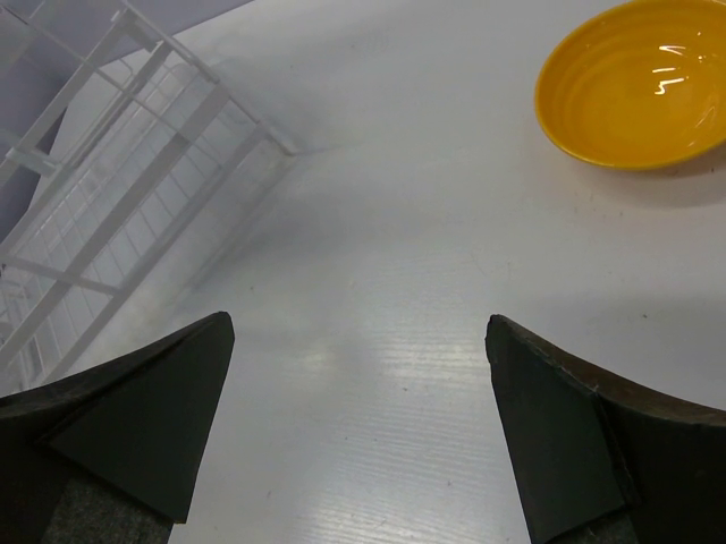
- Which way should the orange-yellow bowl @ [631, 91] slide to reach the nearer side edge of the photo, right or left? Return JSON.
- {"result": "right"}
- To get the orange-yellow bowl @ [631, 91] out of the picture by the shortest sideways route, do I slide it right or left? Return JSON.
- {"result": "right"}
